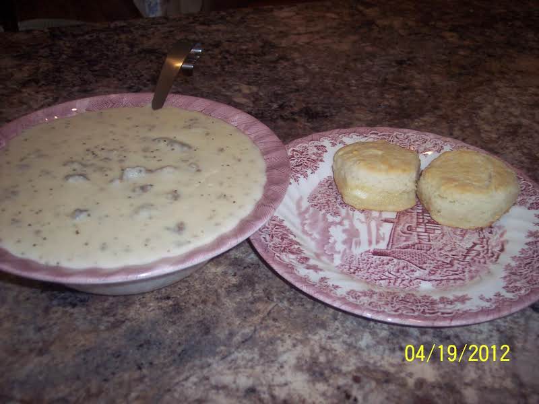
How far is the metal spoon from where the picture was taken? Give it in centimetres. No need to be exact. 56 cm.
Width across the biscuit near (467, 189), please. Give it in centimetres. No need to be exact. 7 cm.
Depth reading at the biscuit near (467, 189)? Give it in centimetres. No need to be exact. 50 cm.
